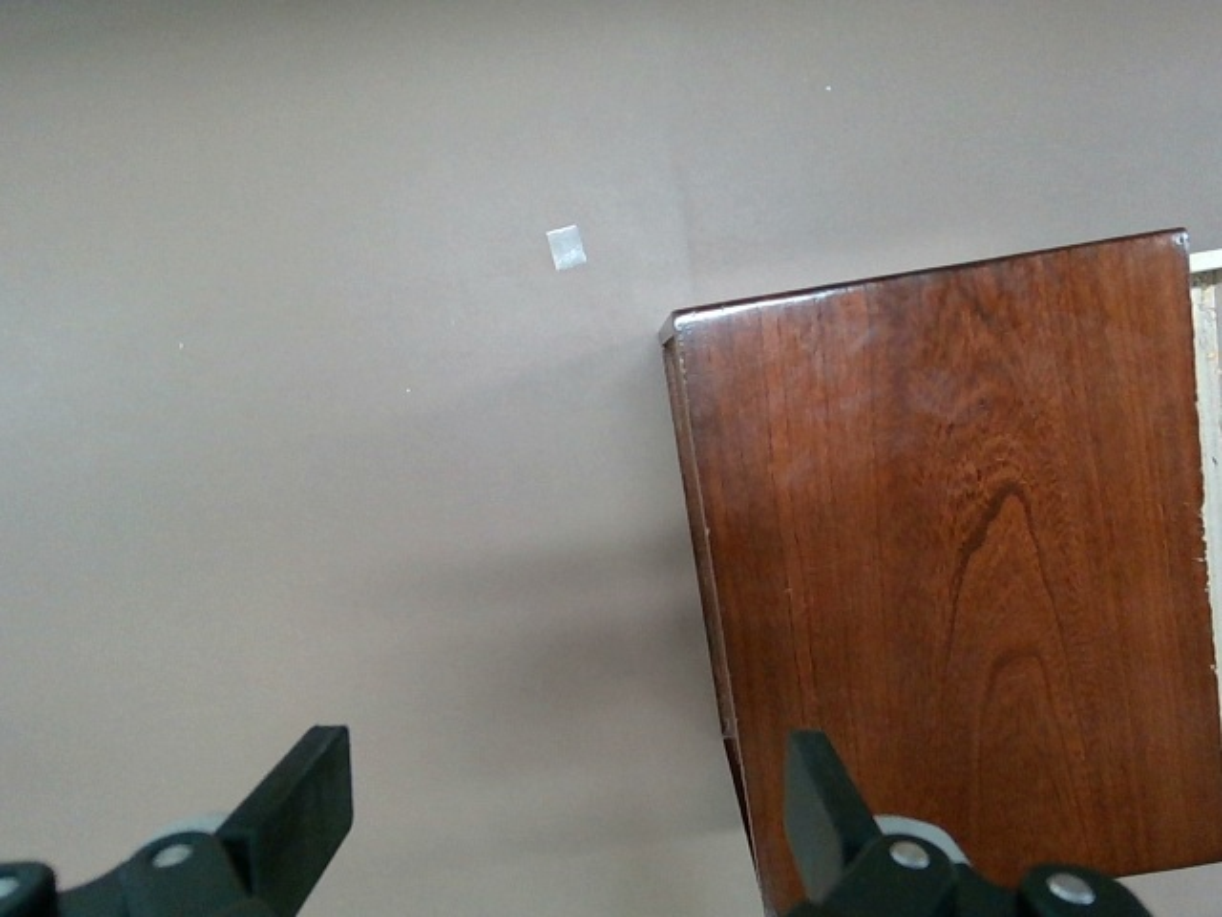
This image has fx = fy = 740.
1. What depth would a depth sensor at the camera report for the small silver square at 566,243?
56.0 cm
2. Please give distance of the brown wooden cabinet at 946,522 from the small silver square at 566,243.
33.9 cm
